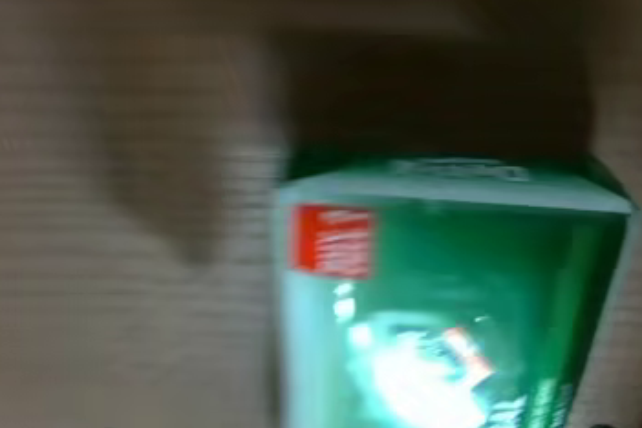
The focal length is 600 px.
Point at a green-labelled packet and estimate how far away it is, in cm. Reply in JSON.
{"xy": [450, 253], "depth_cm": 8.7}
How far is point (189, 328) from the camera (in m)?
0.129
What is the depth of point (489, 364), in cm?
9.4
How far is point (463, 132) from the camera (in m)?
0.106
